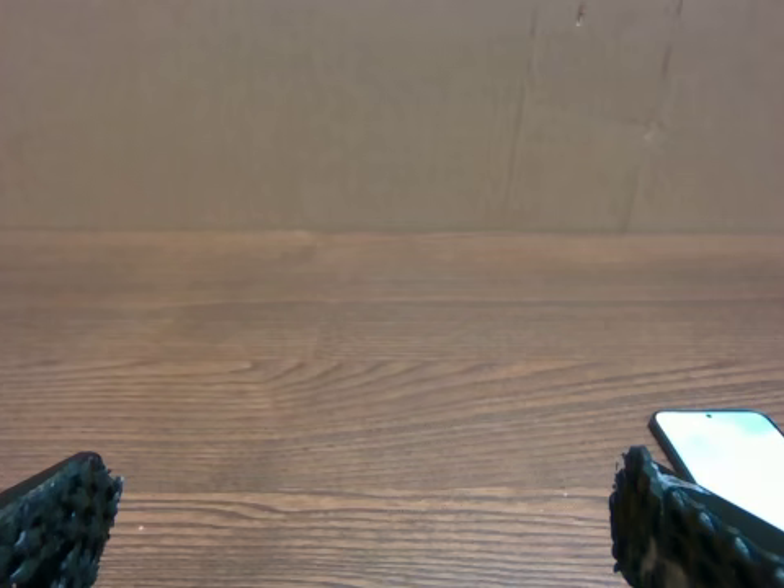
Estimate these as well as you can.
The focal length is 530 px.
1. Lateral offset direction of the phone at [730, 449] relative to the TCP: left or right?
Should be right.
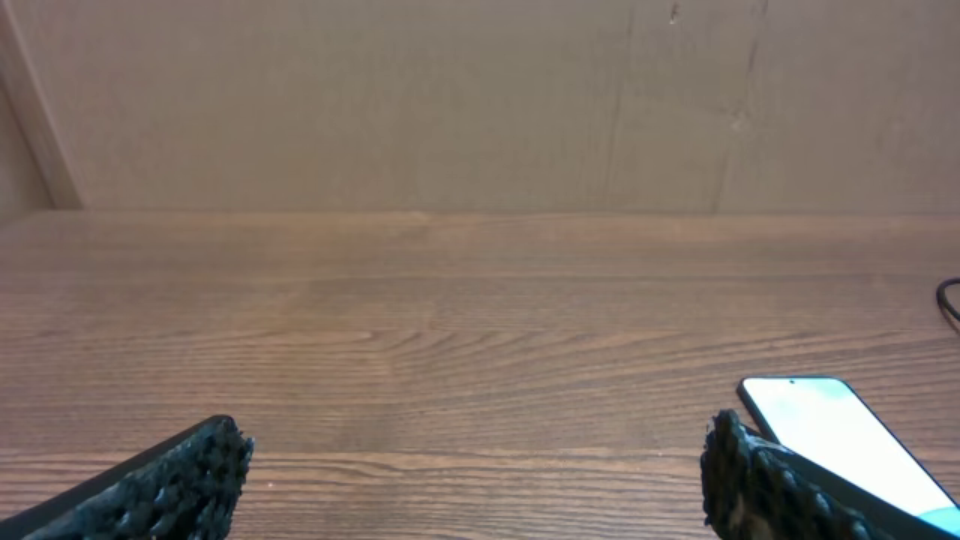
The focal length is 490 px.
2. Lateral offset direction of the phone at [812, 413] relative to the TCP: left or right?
Should be right.
